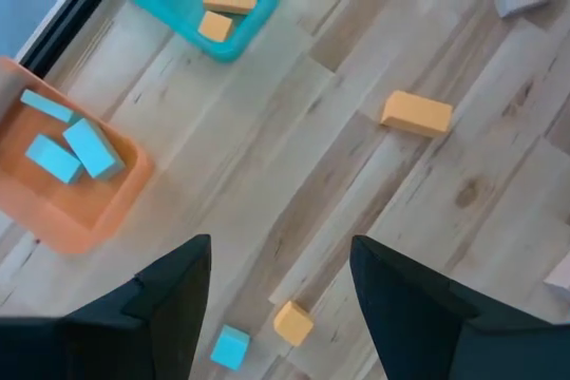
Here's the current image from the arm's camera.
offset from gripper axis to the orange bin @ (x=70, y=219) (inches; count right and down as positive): -8.8, 4.1
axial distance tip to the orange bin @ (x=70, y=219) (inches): 10.1
